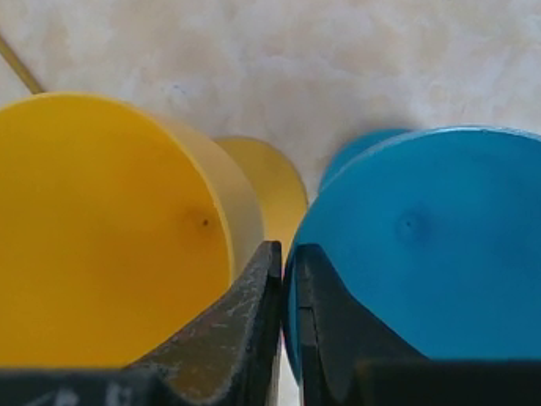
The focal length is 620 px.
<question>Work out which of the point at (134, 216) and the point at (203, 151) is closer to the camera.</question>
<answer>I'd say the point at (203, 151).</answer>
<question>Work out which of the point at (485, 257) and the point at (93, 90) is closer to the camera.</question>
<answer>I'd say the point at (485, 257).</answer>
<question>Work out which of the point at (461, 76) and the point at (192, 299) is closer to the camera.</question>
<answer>I'd say the point at (192, 299).</answer>
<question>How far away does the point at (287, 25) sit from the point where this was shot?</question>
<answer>Around 29.9 cm.</answer>
